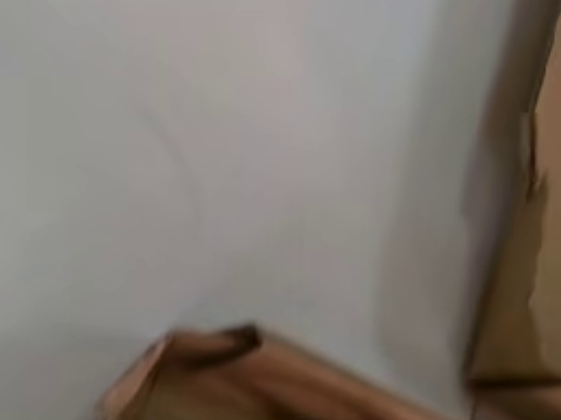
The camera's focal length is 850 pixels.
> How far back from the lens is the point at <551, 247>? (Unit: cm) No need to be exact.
38 cm
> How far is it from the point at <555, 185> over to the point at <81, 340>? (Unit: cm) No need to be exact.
23 cm
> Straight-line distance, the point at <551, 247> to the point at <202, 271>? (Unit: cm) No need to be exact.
17 cm
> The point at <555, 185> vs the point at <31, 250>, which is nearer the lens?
the point at <31, 250>
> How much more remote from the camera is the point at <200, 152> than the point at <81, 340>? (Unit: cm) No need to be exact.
4 cm
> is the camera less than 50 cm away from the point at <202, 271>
yes
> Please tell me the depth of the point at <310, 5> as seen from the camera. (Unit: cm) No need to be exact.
34 cm
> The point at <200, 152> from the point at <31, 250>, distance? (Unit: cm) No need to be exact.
7 cm
